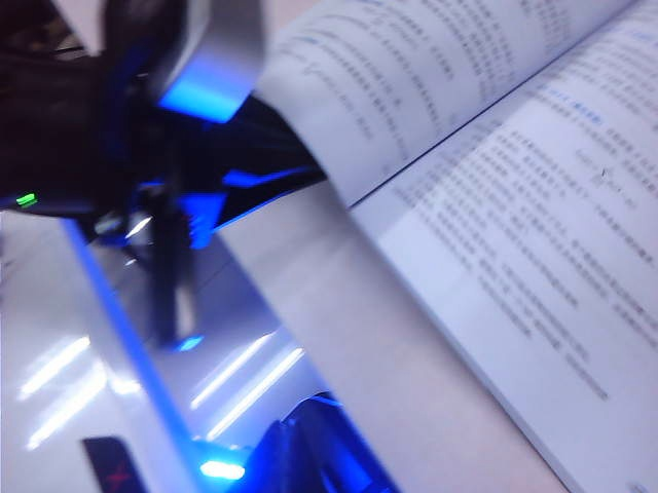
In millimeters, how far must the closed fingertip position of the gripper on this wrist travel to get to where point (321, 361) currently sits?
156

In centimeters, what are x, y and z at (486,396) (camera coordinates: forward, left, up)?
(20.9, -6.7, -6.8)

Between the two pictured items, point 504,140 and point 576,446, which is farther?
point 504,140

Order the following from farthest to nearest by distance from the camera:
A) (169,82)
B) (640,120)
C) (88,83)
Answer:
(640,120) → (88,83) → (169,82)

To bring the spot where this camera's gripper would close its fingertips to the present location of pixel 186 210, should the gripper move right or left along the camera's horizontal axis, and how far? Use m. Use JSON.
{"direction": "left", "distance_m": 0.048}

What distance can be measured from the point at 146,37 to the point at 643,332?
7.96 inches

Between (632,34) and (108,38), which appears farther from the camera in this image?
(632,34)

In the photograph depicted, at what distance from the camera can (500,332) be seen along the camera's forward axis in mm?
206

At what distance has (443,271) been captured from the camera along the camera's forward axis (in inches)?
8.85

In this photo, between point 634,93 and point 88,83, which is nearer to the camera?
point 88,83

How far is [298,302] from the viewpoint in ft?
0.880

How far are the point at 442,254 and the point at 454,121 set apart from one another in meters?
0.070

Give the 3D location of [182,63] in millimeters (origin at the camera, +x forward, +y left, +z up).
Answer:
(113, 37, 44)

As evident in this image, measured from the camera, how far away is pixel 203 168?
17.2 centimetres

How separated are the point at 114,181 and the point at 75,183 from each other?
0.013 m

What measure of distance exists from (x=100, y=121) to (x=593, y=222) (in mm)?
203

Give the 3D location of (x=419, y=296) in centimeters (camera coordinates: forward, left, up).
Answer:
(22.7, -4.1, -2.5)

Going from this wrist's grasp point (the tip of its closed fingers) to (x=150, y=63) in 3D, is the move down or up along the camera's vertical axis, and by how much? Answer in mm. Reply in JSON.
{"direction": "up", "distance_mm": 83}

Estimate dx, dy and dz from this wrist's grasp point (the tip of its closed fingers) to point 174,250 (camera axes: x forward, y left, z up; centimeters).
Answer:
(7.9, 5.1, 3.5)

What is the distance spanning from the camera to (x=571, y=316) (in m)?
0.198

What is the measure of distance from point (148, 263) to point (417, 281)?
0.123 meters

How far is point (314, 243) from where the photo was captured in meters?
0.279

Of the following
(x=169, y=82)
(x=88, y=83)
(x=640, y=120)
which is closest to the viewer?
(x=169, y=82)

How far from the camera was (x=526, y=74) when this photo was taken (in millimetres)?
245

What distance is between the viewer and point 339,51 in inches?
8.63

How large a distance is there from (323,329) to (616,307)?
13.9 cm

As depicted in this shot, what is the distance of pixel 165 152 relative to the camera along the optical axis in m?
0.168
